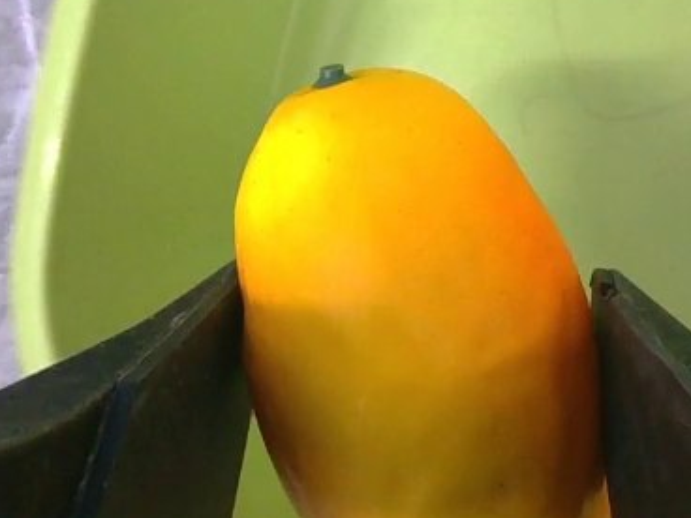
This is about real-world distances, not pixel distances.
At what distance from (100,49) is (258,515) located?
0.324 feet

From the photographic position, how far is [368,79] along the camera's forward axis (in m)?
0.127

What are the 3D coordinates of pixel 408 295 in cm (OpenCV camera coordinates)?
(0.9, 0.5, 11.2)

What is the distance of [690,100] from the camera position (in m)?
0.194

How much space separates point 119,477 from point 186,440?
0.067 feet

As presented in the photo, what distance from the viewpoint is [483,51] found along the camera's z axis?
0.680 feet

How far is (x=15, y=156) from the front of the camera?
0.260m

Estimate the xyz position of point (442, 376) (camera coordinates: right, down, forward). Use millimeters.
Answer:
(13, 16, 112)

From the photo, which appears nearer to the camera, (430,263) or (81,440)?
(81,440)

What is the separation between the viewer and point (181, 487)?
0.109m

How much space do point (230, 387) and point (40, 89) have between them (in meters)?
0.072

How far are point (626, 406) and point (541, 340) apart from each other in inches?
0.58

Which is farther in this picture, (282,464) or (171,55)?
(171,55)

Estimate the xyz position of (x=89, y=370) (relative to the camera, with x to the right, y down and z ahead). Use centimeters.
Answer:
(-2.9, 1.2, 10.0)

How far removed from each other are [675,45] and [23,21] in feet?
0.617

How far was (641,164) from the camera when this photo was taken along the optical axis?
200 mm

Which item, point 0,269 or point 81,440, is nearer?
point 81,440

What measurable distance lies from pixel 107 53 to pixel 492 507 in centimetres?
11.0

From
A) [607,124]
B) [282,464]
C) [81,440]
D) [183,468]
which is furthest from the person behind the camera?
[607,124]

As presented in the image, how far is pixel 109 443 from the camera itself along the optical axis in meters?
0.089

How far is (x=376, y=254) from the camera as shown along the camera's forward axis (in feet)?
0.369

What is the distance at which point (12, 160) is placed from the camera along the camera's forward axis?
0.261m

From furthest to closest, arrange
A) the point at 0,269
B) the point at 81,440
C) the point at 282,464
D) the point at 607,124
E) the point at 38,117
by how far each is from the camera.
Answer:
the point at 0,269
the point at 607,124
the point at 38,117
the point at 282,464
the point at 81,440
